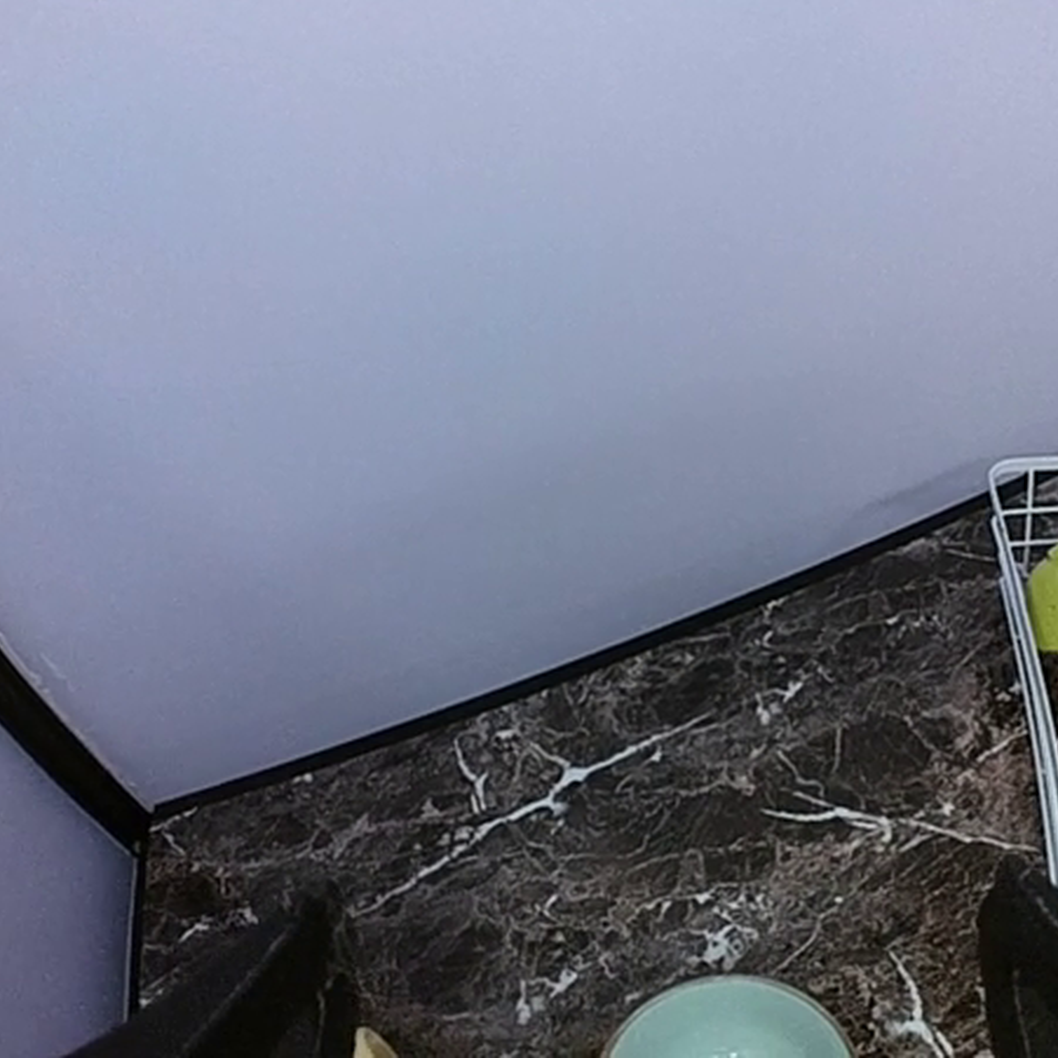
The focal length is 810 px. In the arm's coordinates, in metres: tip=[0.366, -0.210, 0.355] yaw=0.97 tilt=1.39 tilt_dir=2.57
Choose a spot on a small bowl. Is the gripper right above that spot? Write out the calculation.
Small bowl: pixel (714, 1016)
Where the gripper would land: below the image
Error right in the image ≈ -0.027 m
Error up in the image ≈ 0.085 m
Image right, in the arm's axes = (cos(yaw), sin(yaw)) = (cos(0.97), sin(0.97)) = (0.565, 0.825)
Image up, in the arm's axes = (-sin(yaw), cos(yaw)) = (-0.825, 0.565)
Move = error right × image right + error up × image up = -0.027 × (0.565, 0.825) + 0.085 × (-0.825, 0.565) = (-0.085, 0.026) m
New position = tip + move = (0.366, -0.210) + (-0.085, 0.026) = (0.281, -0.184) m
Distance to move = √((-0.085)² + 0.026²) = 0.089 m
Lined up (within 0.02 m)? 0.089 ≥ 0.02, so no
